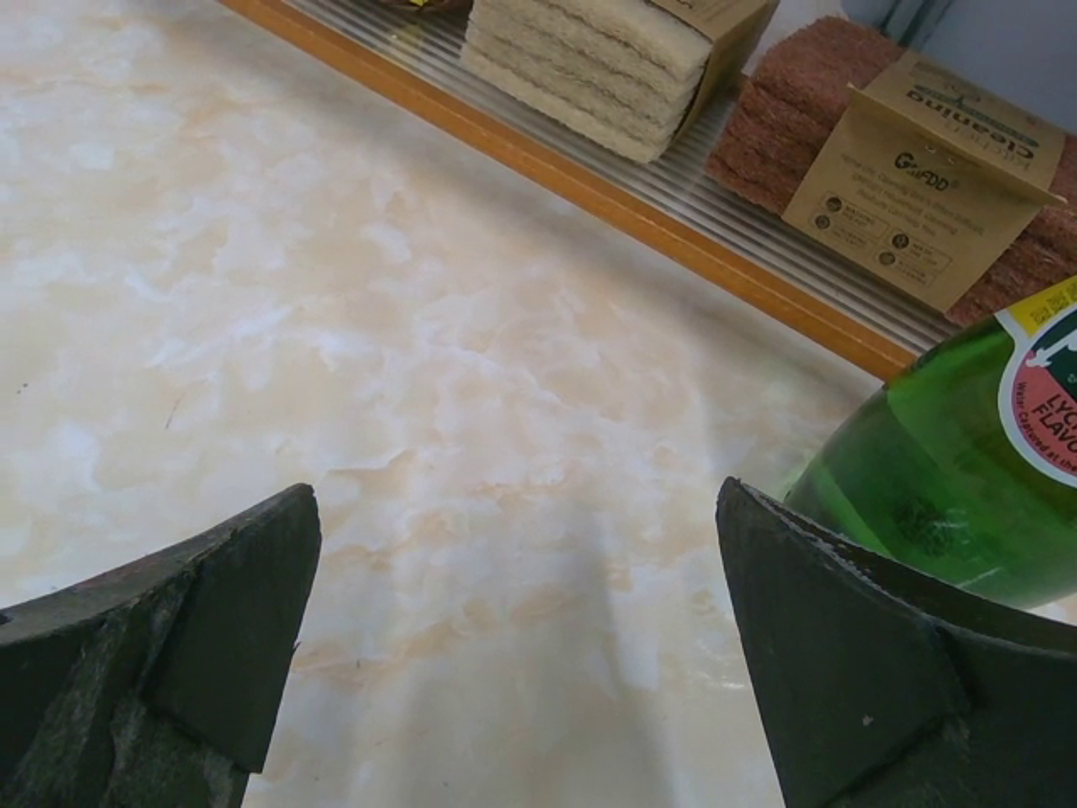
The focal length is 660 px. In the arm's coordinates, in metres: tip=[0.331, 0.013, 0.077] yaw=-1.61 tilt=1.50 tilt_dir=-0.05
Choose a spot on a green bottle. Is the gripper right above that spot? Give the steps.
Green bottle: at (951, 472)
Where the gripper would land: (494, 599)
Offset right in the image ≈ 0.100 m
Offset up in the image ≈ 0.007 m
Image right, in the arm's axes = (cos(yaw), sin(yaw)) = (cos(-1.61), sin(-1.61)) = (-0.039, -0.999)
Image up, in the arm's axes = (-sin(yaw), cos(yaw)) = (0.999, -0.039)
Move = offset right × image right + offset up × image up = 0.100 × (-0.039, -0.999) + 0.007 × (0.999, -0.039) = (0.003, -0.100) m
New position = tip + move = (0.331, 0.013) + (0.003, -0.100) = (0.334, -0.087) m
Distance to move = √(0.003² + (-0.100)²) = 0.100 m
Lined up (within 0.02 m)? 0.100 ≥ 0.02, so no
